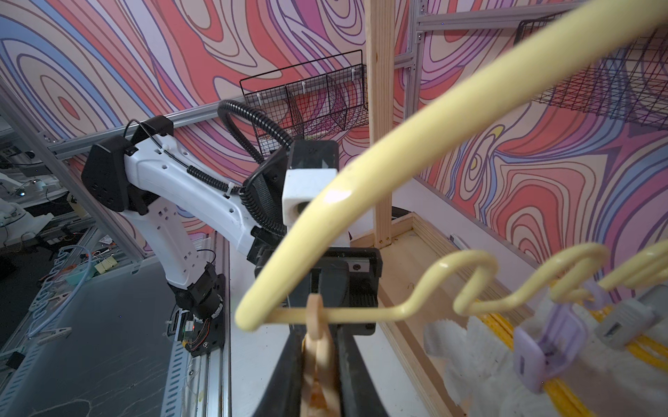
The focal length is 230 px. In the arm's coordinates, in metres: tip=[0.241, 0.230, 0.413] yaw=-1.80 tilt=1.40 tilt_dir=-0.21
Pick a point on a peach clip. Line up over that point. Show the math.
Peach clip: pixel (317, 313)
Going straight down, the gripper lands at: (324, 341)
Gap right in the image ≈ -0.001 m
Gap up in the image ≈ -0.001 m
Image right, in the arm's axes = (cos(yaw), sin(yaw)) = (cos(-1.80), sin(-1.80)) = (-0.227, -0.974)
Image up, in the arm's axes = (-sin(yaw), cos(yaw)) = (0.974, -0.227)
Move = gap right * image right + gap up * image up = -0.001 * (-0.227, -0.974) + (-0.001) * (0.974, -0.227) = (-0.001, 0.001) m
Goal = tip + move = (0.241, 0.230) + (-0.001, 0.001) = (0.240, 0.231) m
Distance to move = sqrt((-0.001)^2 + 0.001^2) = 0.001 m
Already lined up (within 0.02 m)? 0.001 < 0.02, so yes
